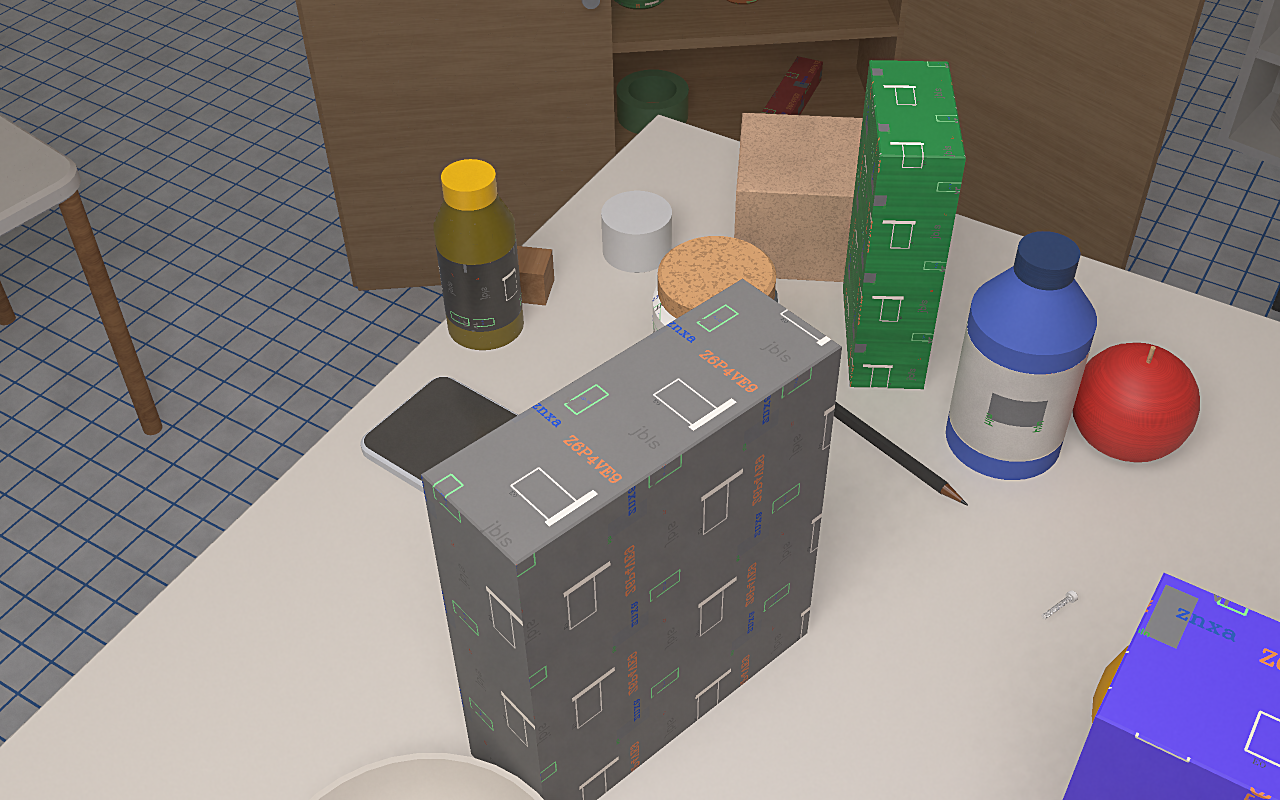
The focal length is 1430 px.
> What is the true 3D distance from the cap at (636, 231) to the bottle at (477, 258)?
Roughly 12.1 cm in a straight line.
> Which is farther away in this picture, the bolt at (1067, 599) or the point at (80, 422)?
It would be the point at (80, 422).
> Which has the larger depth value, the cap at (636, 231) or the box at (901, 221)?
The cap, I'd say.
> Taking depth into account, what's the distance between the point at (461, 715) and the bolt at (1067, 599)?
About 30.4 cm, straight-line.
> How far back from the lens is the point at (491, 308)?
It's about 82.9 cm away.
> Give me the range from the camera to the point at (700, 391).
It's roughly 54.9 cm from the lens.
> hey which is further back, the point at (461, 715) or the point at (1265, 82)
The point at (1265, 82) is the farther one.
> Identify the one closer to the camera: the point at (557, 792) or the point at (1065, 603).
the point at (557, 792)
